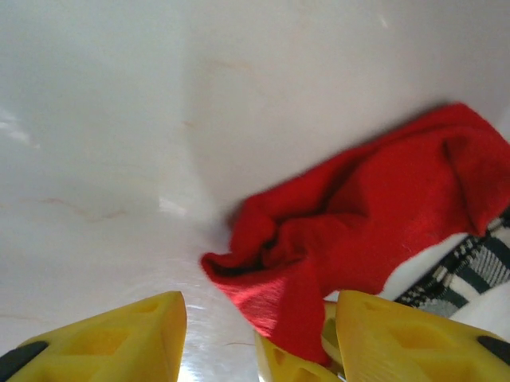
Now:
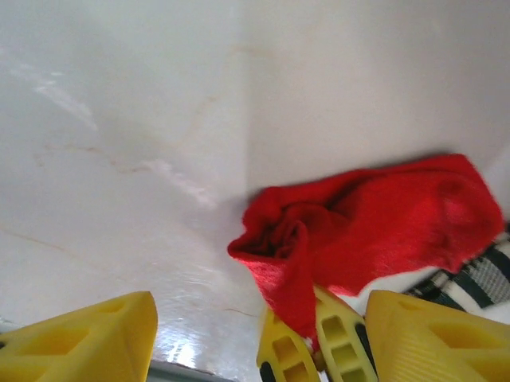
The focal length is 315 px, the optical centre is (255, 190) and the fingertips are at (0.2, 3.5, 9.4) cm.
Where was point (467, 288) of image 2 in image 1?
[466, 277]
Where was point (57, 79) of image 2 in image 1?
out of view
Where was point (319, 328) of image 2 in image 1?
[328, 345]
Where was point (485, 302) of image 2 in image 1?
[483, 287]
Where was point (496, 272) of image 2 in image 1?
[493, 257]
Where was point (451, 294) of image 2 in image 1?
[451, 286]
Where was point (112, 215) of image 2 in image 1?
[85, 269]
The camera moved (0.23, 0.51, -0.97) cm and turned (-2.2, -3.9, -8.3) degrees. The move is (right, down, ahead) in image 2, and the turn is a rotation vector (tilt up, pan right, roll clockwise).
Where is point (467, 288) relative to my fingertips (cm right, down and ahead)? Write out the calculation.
Same point in image 1: (466, 277)
Lens distortion: small
Without the rotation = (466, 277) rotated by (2.2, 3.9, 8.3) degrees = (481, 300)
Shift in x = 481 − 467 = 14 px
Pixels from centre = 481 − 255 = 226 px
Depth = (focal length × move right − pixels from centre × move ahead) ÷ shift = (315 × 0.23 − 226 × (-0.97)) ÷ 14 = (72.45 − (-219.22)) ÷ 14 = 291.67 ÷ 14 = 20.8 cm
Right of the camera ≈ 14.2 cm
Down from the camera ≈ 6.6 cm
From the fingertips = (right, down, depth) − fingertips = (14.2, 6.6, 20.8) − (0.2, 3.5, 9.4) = (14.0, 3.1, 11.4) cm
Between the fingers? no
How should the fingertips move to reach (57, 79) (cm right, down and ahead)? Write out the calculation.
Same point in image 1: out of view, so can't triangulate
Depth ≈ 9.2 cm
Right of the camera = (x − centre x) × depth ÷ focal length = (57 − 255) × 9.2 ÷ 315 = -5.8 cm
Down from the camera = (y − centre y) × depth ÷ focal length = (79 − 190) × 9.2 ÷ 315 = -3.2 cm
From the fingertips = (right, down, depth) − fingertips = (-5.8, -3.2, 9.2) − (0.2, 3.5, 9.4) = (-6.0, -6.7, -0.2) cm
Between the fingers? no
